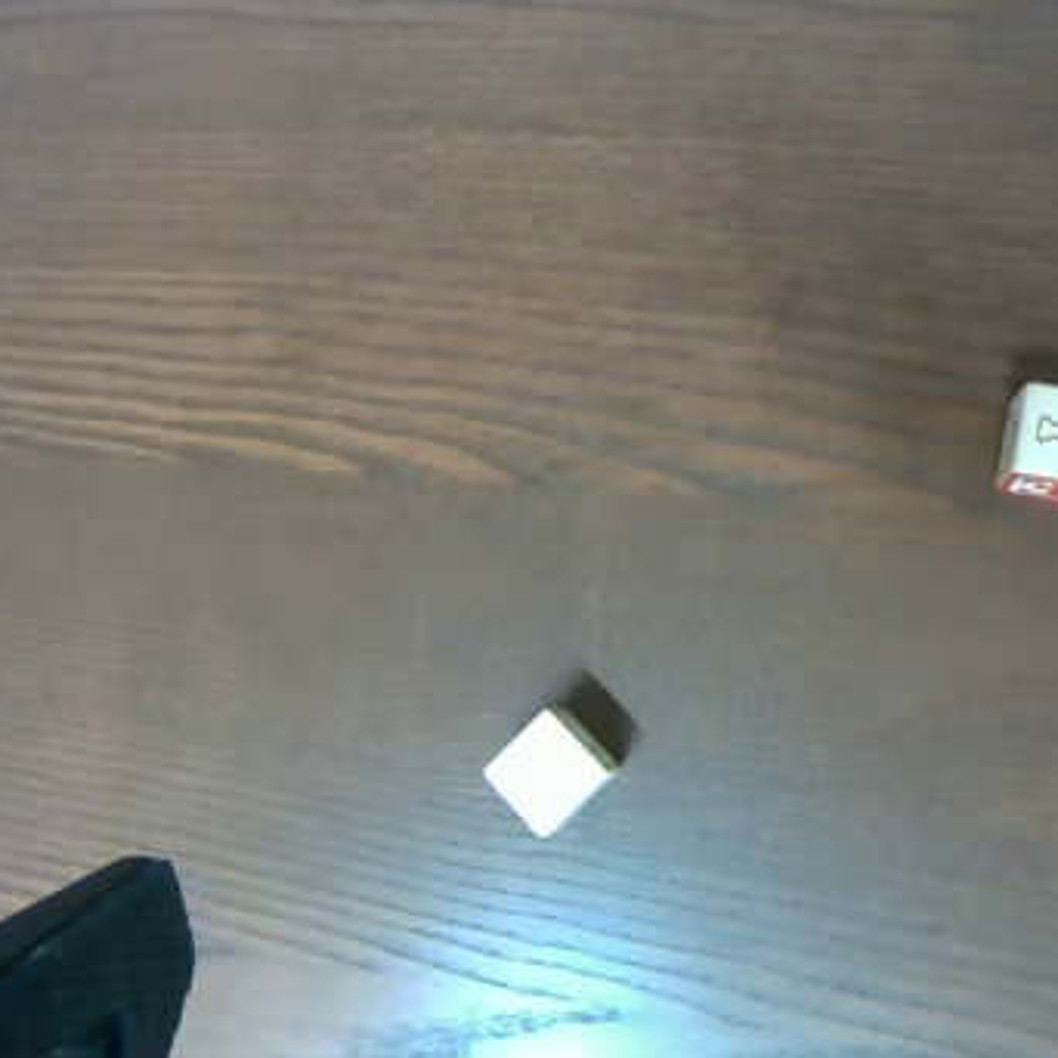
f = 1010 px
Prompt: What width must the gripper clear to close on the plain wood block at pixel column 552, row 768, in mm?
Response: roughly 33 mm

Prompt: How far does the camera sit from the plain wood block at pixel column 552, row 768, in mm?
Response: roughly 328 mm

